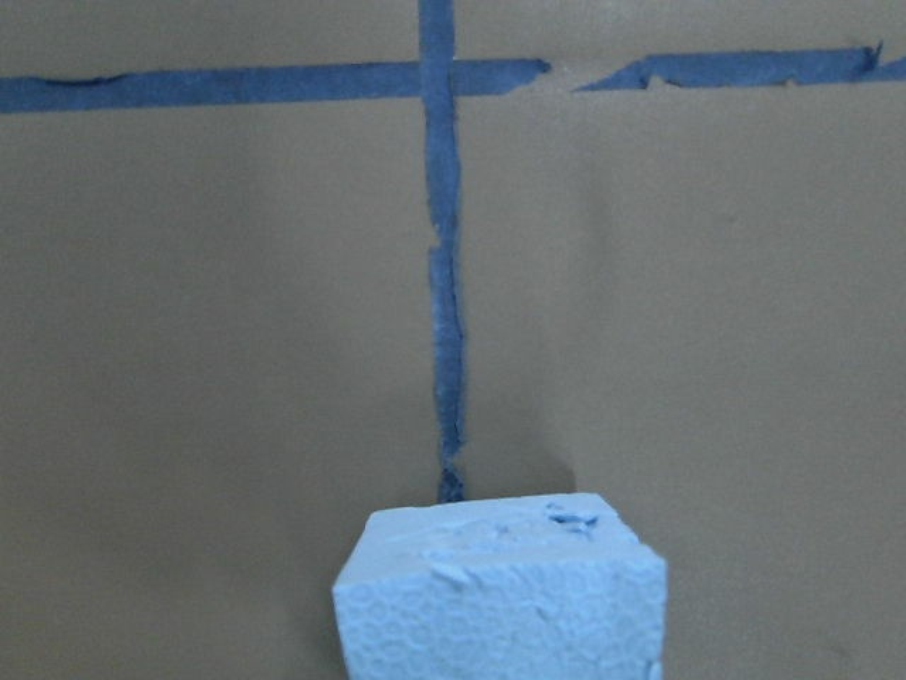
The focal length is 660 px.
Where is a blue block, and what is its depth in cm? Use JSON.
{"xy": [532, 587], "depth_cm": 12.5}
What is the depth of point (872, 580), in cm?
18.8
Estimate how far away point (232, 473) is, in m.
0.183
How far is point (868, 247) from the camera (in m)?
0.190
